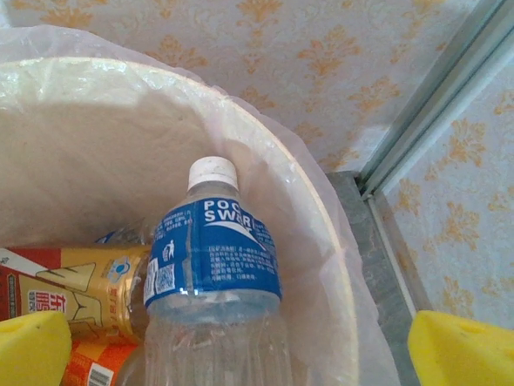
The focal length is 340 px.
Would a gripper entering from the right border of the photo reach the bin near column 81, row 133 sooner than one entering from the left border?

no

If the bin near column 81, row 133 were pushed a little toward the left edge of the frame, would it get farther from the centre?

yes

